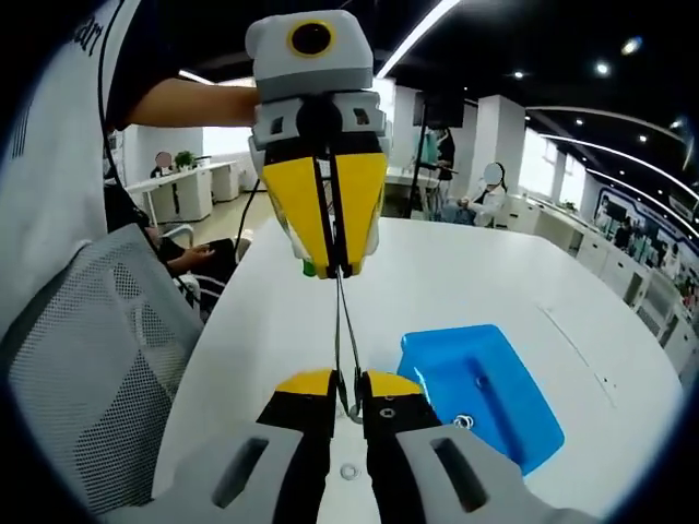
Input: So how far away from us is the spot at pixel 522,215 in this picture (m)?
Output: 2.52 m
Input: Compare the depth of the spot at pixel 249,177 and the spot at pixel 176,293. Which is farther?
Output: the spot at pixel 249,177
Input: how far between the spot at pixel 224,236 and the spot at pixel 176,293
Report lengths in m.
Output: 2.39 m
Input: How far does the spot at pixel 173,190 lie from the point of view of this shot (m)?
Output: 2.47 m
Input: I want to know how far the spot at pixel 224,236 is from the camera. Report lengths in m.
Output: 2.27 m
Input: The spot at pixel 529,296 — depth (m)?
Output: 0.37 m
Input: distance from camera to the spot at pixel 334,304 (m)?
Output: 0.32 m
Input: What is the direct line distance between the spot at pixel 334,304 and the spot at pixel 529,296 (m)?
Output: 0.39 m
